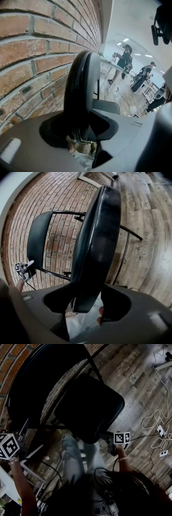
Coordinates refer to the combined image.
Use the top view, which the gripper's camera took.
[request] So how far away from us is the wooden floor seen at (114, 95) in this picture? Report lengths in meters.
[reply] 1.517 m
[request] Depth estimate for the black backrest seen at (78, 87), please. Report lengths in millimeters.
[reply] 76 mm
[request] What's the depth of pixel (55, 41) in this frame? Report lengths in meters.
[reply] 0.121 m
